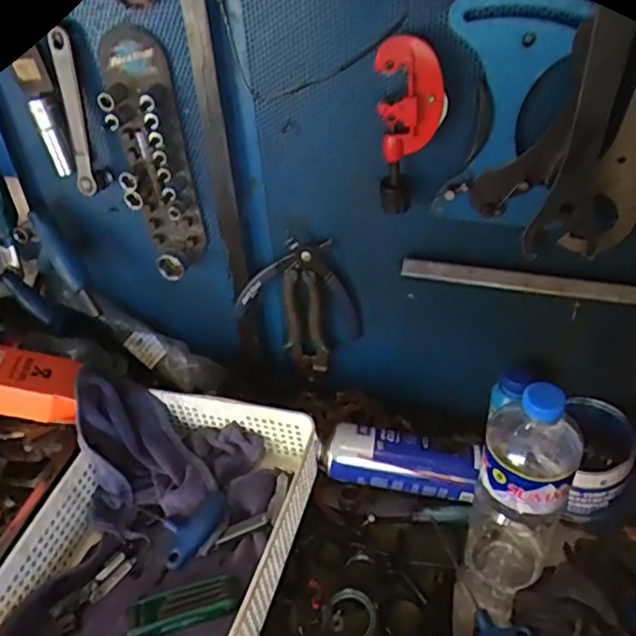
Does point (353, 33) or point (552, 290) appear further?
point (552, 290)

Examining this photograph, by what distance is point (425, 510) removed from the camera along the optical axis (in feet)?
2.21

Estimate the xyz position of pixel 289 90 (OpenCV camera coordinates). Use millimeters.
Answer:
(-26, -209, 555)

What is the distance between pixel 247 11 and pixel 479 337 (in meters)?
0.39

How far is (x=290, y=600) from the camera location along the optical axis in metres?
0.61

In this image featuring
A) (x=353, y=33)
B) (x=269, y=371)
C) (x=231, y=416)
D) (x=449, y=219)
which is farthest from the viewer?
(x=269, y=371)

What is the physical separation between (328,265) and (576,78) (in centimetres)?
29.2

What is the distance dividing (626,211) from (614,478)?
0.27m

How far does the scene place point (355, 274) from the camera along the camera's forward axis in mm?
655

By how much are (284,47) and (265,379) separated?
1.354 ft

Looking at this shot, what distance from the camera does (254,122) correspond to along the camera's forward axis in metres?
0.58

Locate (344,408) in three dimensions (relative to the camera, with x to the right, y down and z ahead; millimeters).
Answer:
(34, 114, 762)

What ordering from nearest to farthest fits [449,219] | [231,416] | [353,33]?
[353,33], [449,219], [231,416]

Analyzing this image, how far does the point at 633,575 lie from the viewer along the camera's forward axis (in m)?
0.59

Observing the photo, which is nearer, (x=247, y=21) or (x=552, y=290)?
(x=247, y=21)

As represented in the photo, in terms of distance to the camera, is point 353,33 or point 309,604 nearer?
point 353,33

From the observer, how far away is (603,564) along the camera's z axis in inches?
22.95

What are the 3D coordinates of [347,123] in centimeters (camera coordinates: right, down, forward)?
(2.7, -17.6, 54.7)

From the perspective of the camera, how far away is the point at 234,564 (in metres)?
0.63

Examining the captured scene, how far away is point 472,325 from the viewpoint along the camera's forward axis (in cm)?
64.4

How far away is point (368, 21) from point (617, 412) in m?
0.48

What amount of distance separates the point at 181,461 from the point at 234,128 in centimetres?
36.1

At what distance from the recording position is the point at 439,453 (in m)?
0.67
